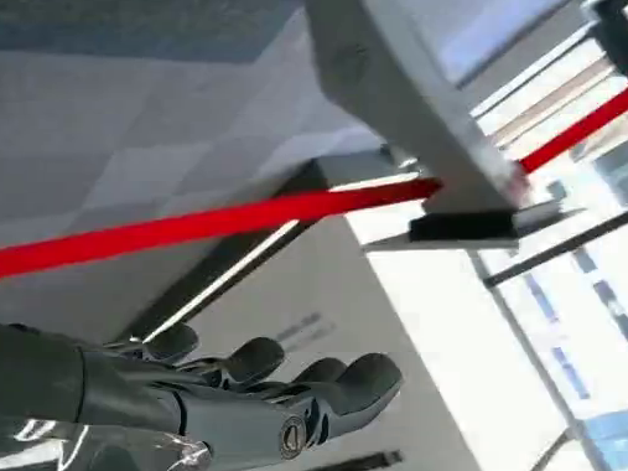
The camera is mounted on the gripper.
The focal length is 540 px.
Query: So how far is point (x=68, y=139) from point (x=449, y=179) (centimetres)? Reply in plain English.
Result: The straight-line distance between point (x=68, y=139) and point (x=449, y=179) is 143.3 cm.
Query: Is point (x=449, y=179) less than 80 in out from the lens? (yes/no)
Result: yes
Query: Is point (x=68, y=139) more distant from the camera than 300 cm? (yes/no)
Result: no
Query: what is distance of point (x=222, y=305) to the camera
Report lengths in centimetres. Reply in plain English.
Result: From the lens, point (x=222, y=305) is about 433.0 cm away.
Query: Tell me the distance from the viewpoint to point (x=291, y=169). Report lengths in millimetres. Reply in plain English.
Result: From the lens, point (x=291, y=169) is about 3499 mm away.
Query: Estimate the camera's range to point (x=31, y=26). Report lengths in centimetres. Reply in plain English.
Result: Along the camera's viewing axis, point (x=31, y=26) is 133.6 cm out.
